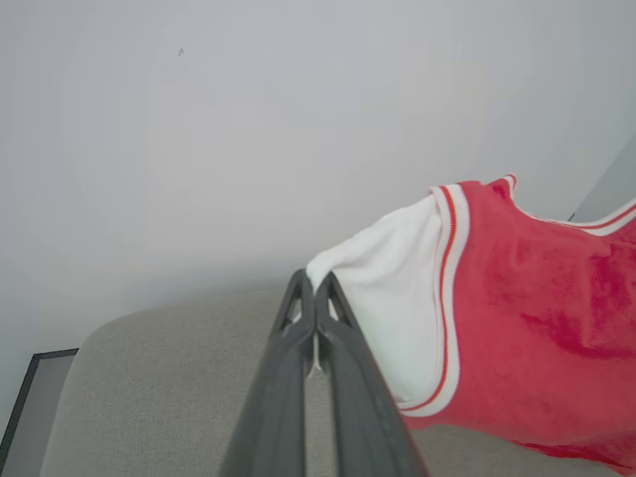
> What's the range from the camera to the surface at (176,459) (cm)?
roughly 38.1 cm
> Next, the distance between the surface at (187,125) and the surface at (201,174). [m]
roughly 0.076 m
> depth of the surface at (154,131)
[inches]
roughly 15.9 in
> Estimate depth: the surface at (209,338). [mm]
roughly 482 mm
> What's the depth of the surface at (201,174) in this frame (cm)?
roughly 46.2 cm
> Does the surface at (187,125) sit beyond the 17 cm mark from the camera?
yes
